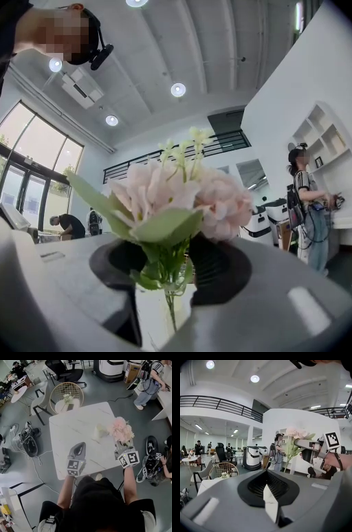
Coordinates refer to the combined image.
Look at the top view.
(1) Which sits in front relative to the camera, point 255,183 or point 87,96? Answer in a sentence.
Solution: Point 87,96 is in front.
(2) Straight-line distance, point 110,99 to point 255,183? Tell me briefly.
Solution: Approximately 9.50 m.
(3) please estimate depth for point 236,146
Answer in a sentence.
Solution: The camera is 3.28 m from point 236,146.
(4) From the viewpoint of this shot, is point 249,137 under 6 m away? (yes/no)
Solution: yes
(5) Depth to point 132,146, please. Answer in a sentence.
Solution: It's roughly 4.66 m from the lens.
(6) How far from the camera would you say point 110,99 is? Tell me briefly.
Solution: Close to 3.67 m.
